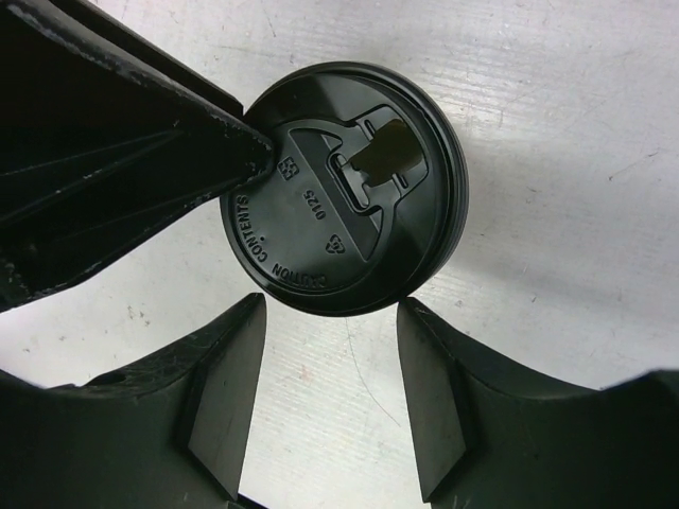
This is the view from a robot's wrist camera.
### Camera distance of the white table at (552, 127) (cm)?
~19.8 cm

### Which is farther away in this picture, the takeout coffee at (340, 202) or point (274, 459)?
point (274, 459)

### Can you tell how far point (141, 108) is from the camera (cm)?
~9.8 cm

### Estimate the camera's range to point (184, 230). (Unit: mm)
~285 mm

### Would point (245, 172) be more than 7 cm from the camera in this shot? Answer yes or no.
yes

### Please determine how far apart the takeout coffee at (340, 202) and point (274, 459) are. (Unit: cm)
~24.1 cm

